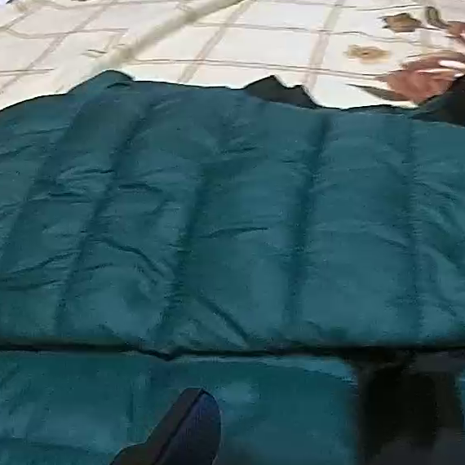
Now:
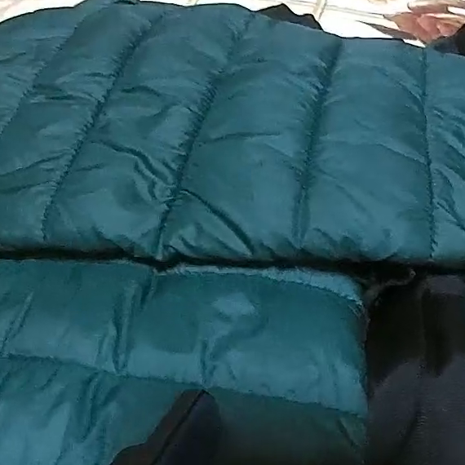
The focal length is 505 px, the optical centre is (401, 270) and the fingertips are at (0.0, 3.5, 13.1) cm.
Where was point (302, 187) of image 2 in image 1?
[293, 280]
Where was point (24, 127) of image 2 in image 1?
[31, 225]
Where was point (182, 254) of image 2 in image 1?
[185, 348]
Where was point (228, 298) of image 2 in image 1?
[230, 386]
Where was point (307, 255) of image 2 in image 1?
[301, 345]
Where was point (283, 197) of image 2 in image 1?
[275, 291]
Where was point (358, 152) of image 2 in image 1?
[345, 241]
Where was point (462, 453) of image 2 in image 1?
out of view
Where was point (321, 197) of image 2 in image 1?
[311, 289]
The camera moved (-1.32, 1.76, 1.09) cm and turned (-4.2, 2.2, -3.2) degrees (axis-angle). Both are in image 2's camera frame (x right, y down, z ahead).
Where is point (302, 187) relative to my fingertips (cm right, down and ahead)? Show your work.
In image 1: (293, 280)
Lens distortion: small
With the camera's turn undone = (293, 280) rotated by (4.2, -2.2, 3.2) degrees = (273, 236)
Disparity in y = 236 - 187 = 49 px
Pixels from centre = 236 - 270 = -34 px
Depth = (focal length * move down - pixels from centre * move ahead) / disparity = (505 * 1.76 - (-34) * 1.09) / 49 = (888.8 - (-37.06)) / 49 = 925.86 / 49 = 18.9 cm
Right of the camera = (x - centre x) * depth / focal length = (302 - 401) * 18.9 / 505 = -3.7 cm
Down from the camera = (y - centre y) * depth / focal length = (187 - 270) * 18.9 / 505 = -3.1 cm
Offset = (right, down, depth) - fingertips = (-3.7, -3.1, 18.9) - (0.0, 3.5, 13.1) = (-3.7, -6.6, 5.8) cm
Between the fingers? no
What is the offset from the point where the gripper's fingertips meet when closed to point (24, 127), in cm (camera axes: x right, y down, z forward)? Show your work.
In image 1: (31, 225)
Lens distortion: too large to triangulate
Estimated depth ≈ 16.8 cm
Right of the camera ≈ -16.5 cm
Down from the camera ≈ -6.2 cm
Offset = (right, down, depth) - fingertips = (-16.5, -6.2, 16.8) - (0.0, 3.5, 13.1) = (-16.5, -9.7, 3.7) cm
Between the fingers? no
